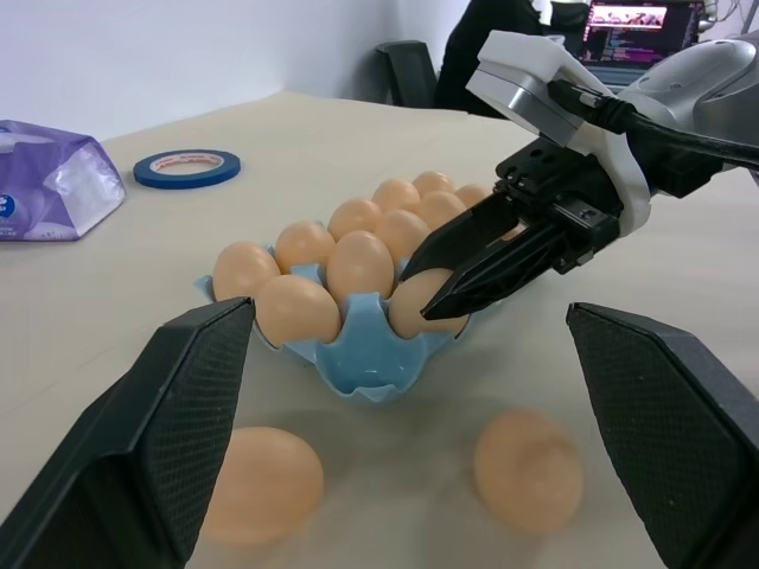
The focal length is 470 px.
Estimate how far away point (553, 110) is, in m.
0.18
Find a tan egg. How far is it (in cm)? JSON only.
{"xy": [528, 467], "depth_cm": 16.2}
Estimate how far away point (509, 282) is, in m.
0.21
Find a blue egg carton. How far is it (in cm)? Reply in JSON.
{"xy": [370, 364], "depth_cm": 22.4}
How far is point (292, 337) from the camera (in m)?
0.23
